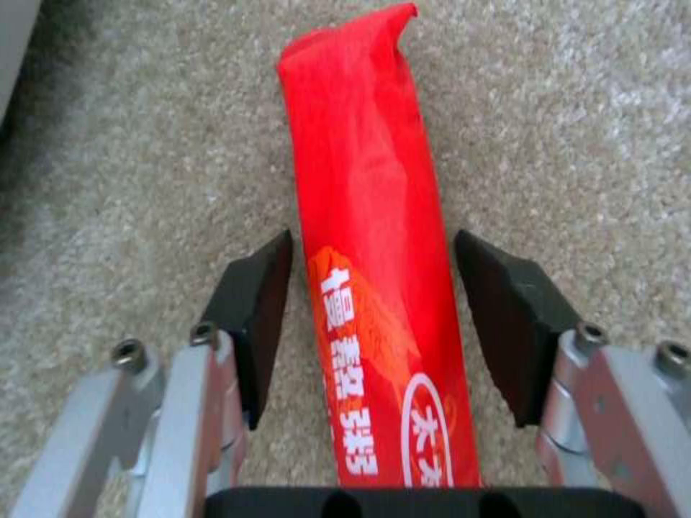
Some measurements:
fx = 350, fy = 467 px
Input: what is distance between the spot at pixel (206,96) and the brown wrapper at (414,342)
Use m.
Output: No brown wrapper in view
Input: Any red wrapper in view?
Output: Yes
